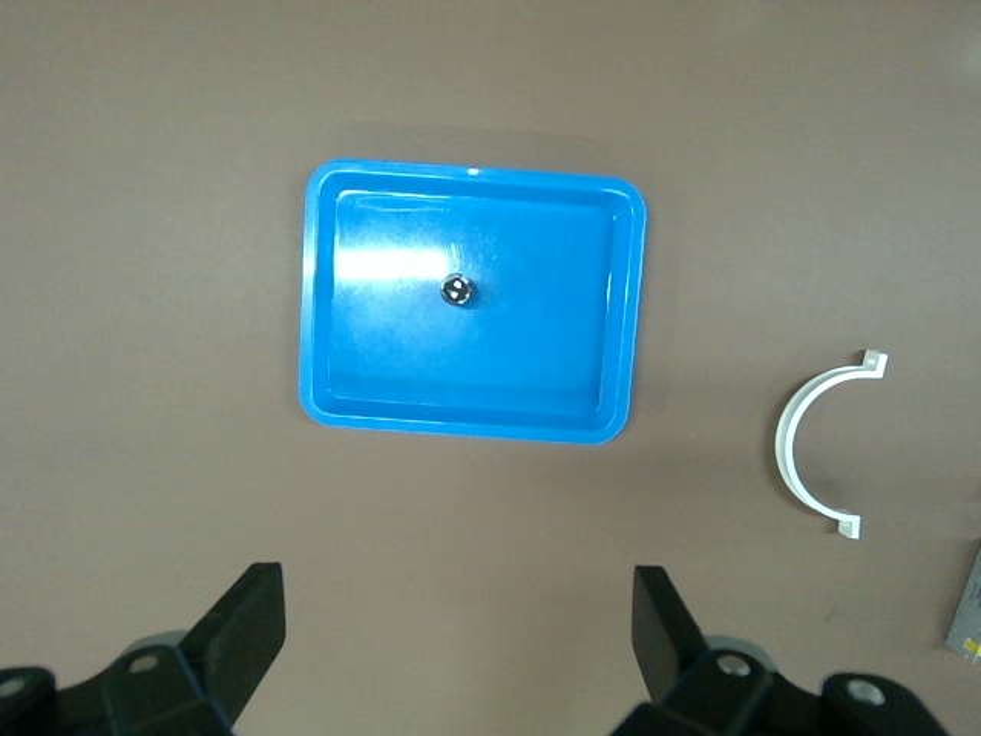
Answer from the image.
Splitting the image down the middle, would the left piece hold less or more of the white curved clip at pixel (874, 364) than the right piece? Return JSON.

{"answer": "less"}

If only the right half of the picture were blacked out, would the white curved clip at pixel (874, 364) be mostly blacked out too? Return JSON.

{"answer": "yes"}

